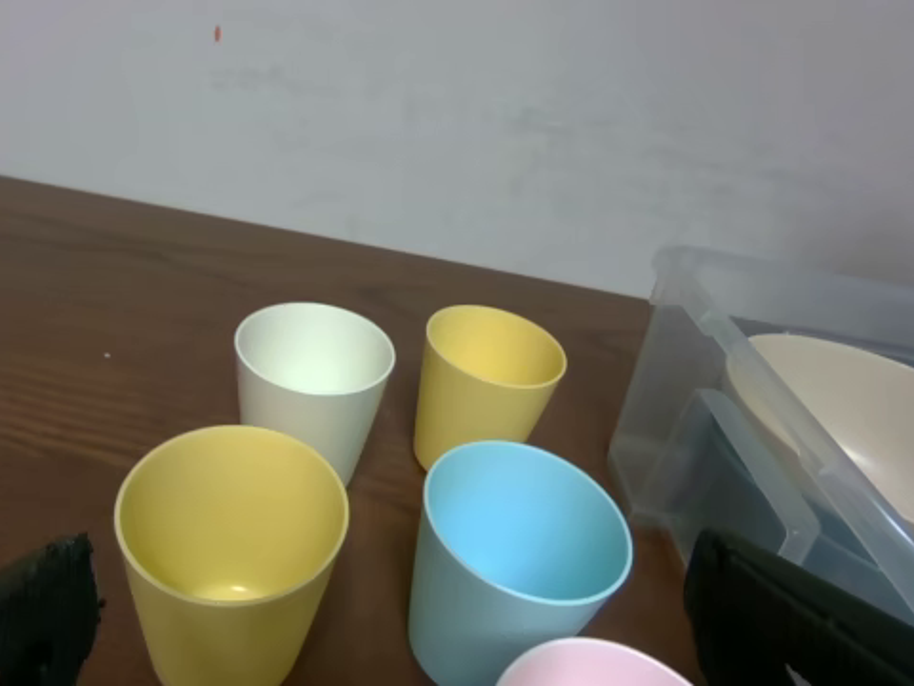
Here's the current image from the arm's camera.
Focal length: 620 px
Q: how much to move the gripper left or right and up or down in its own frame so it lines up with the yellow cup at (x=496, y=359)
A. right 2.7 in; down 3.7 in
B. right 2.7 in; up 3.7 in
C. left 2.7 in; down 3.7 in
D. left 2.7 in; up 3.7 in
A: A.
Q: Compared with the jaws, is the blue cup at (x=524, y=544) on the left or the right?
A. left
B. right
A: B.
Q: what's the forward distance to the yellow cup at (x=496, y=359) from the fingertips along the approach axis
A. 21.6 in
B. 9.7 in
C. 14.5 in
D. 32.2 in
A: B.
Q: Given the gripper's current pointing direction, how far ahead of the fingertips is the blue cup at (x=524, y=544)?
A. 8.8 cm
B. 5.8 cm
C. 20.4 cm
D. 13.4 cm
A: D.
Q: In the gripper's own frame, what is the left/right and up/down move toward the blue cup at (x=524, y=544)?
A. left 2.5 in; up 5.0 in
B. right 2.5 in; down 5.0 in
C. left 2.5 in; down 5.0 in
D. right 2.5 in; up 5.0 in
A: B.
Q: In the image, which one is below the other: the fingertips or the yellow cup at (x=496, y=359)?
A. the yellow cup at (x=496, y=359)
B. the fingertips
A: B.
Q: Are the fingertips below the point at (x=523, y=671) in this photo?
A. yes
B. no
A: B.
